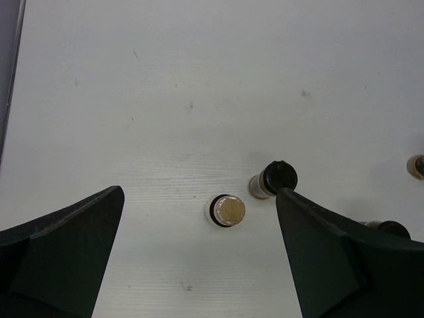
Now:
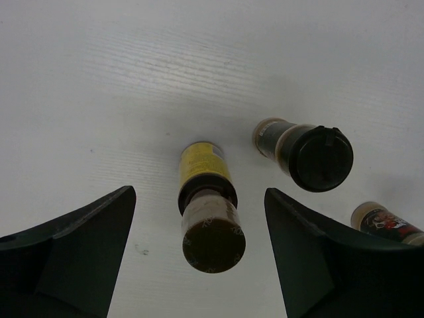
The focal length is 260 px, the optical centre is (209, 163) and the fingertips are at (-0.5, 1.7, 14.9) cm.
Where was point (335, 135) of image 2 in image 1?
[283, 163]
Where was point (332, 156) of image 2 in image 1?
[284, 173]
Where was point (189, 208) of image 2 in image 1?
[216, 205]
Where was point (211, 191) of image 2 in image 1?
[227, 196]
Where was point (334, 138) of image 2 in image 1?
[283, 164]
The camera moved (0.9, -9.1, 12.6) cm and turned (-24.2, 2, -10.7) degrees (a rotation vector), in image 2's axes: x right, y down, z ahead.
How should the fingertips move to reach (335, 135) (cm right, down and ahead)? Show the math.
Same point in image 1: (283, 163)
Lens distortion: small
Without the rotation = (283, 163) rotated by (24.2, -2, 10.7) degrees = (288, 62)
Disparity in y = 62 - 135 = -73 px
Pixels from centre = 62 - 163 = -101 px
Depth = (focal length · move down - pixels from centre · move ahead) / disparity = (260 · (-9.1) - (-101) · 12.6) / (-73) = (-2366 - (-1272.6)) / (-73) = -1093.4 / (-73) = 15.0 cm
Right of the camera = (x - centre x) · depth / focal length = (335 - 209) · 15.0 / 260 = 7.3 cm
Down from the camera = (y - centre y) · depth / focal length = (135 - 163) · 15.0 / 260 = -1.6 cm
Offset = (right, down, depth) - fingertips = (7.3, -1.6, 15.0) - (-0.5, 1.7, 14.9) = (7.8, -3.3, 0.1) cm
Between the fingers? no
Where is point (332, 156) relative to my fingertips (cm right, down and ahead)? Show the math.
Same point in image 1: (284, 173)
Lens distortion: small
Without the rotation = (284, 173) rotated by (24.2, -2, 10.7) degrees = (286, 74)
Disparity in y = 74 - 156 = -82 px
Pixels from centre = 74 - 163 = -89 px
Depth = (focal length · move down - pixels from centre · move ahead) / disparity = (260 · (-9.1) - (-89) · 12.6) / (-82) = (-2366 - (-1121.4)) / (-82) = -1244.6 / (-82) = 15.2 cm
Right of the camera = (x - centre x) · depth / focal length = (332 - 209) · 15.2 / 260 = 7.2 cm
Down from the camera = (y - centre y) · depth / focal length = (156 - 163) · 15.2 / 260 = -0.4 cm
Offset = (right, down, depth) - fingertips = (7.2, -0.4, 15.2) - (-0.5, 1.7, 14.9) = (7.7, -2.1, 0.3) cm
Between the fingers? no
